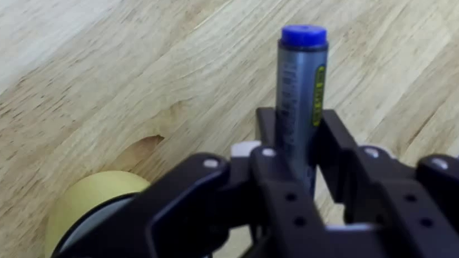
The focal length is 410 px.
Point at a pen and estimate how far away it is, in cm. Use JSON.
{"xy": [301, 83], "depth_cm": 15.1}
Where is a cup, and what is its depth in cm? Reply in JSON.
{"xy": [89, 196], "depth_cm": 24.7}
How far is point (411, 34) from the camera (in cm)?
44.5
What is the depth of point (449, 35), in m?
0.47
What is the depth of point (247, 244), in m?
0.36
